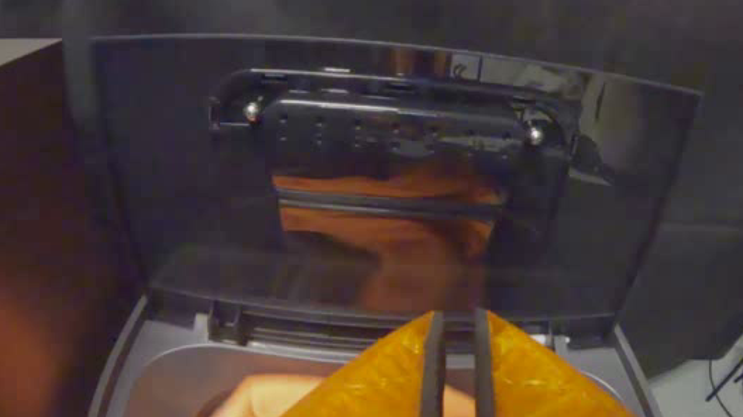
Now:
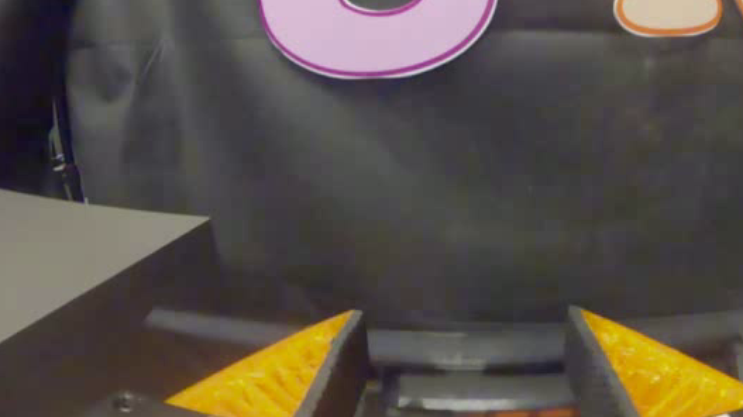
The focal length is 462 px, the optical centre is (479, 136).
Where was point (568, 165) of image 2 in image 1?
[456, 34]
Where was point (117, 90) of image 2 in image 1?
out of view
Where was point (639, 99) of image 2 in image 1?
out of view
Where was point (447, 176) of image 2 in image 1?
[326, 34]
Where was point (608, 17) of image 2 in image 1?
out of view
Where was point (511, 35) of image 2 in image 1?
out of view
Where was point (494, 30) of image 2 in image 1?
out of view
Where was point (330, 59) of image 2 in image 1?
out of view
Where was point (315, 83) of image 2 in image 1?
out of view
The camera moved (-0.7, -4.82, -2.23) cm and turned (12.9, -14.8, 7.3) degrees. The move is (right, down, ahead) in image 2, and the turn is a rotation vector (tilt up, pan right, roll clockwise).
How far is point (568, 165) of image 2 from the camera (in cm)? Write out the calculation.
Match in image 1: (456, 34)
Lens distortion: too large to triangulate
Estimated depth ≈ 44.5 cm
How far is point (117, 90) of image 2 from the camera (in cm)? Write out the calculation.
Match in image 1: out of view, so can't triangulate
Estimated depth ≈ 45.5 cm
